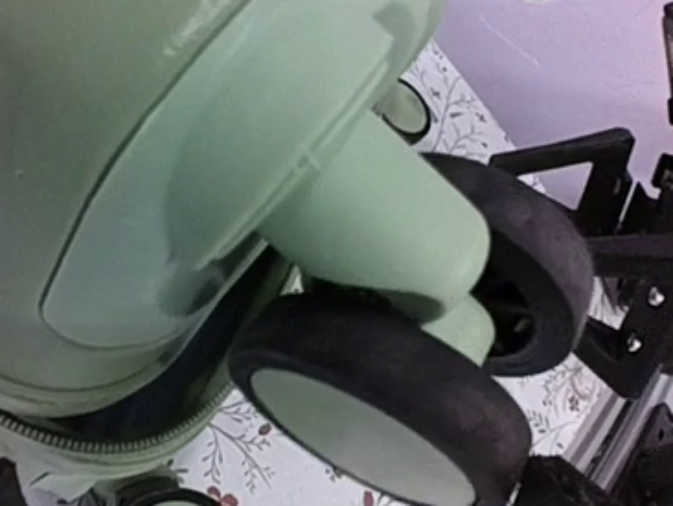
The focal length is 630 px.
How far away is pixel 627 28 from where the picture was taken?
0.578 metres

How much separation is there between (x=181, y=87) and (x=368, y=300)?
4.3cm

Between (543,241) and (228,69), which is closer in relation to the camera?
(228,69)

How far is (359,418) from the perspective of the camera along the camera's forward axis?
0.318ft

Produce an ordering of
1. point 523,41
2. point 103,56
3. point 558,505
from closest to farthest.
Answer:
1. point 103,56
2. point 558,505
3. point 523,41

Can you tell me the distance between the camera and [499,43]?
67.2cm

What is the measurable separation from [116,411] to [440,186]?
0.102 meters

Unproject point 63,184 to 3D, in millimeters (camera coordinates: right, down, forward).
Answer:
(-34, -8, 72)

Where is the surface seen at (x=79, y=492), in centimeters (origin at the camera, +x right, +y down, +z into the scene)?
(-9.9, 9.8, 22.4)

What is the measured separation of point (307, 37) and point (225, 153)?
17mm

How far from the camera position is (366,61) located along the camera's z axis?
76mm

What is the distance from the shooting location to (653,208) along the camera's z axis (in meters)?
0.274

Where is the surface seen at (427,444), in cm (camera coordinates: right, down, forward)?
(1.4, 2.9, 9.3)

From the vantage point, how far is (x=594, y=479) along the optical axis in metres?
0.455

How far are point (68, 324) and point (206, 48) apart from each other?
5.6 centimetres

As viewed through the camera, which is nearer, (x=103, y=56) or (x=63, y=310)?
(x=103, y=56)

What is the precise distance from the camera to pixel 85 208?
7.4 centimetres

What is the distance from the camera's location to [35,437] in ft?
0.433

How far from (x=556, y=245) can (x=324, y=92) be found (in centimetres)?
5.3

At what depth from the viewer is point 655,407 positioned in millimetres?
536

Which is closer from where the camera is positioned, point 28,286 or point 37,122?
point 37,122

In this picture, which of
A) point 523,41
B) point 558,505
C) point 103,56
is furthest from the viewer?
point 523,41

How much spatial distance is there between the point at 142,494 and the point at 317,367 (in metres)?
0.151
